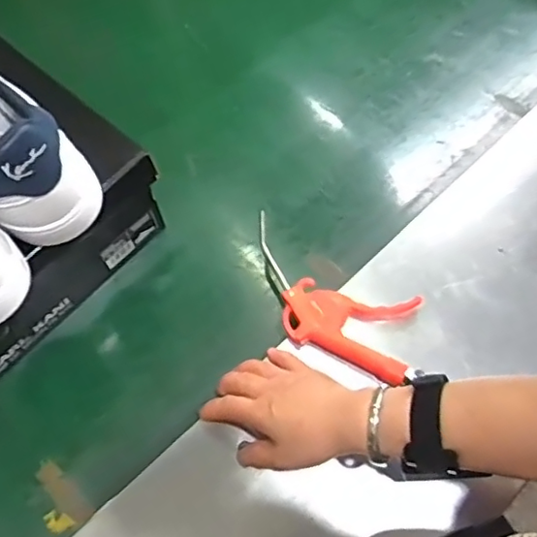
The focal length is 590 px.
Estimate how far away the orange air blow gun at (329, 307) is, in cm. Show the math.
Edges: (259, 214), (423, 303)
Physical span ≈ 17.9 cm
Apparent span = √((423 − 259)² + (303 − 214)²) = 187 px
Distance from the camera = focal length × physical span ÷ apparent span = 590 × 17.9 ÷ 187 = 56.5 cm
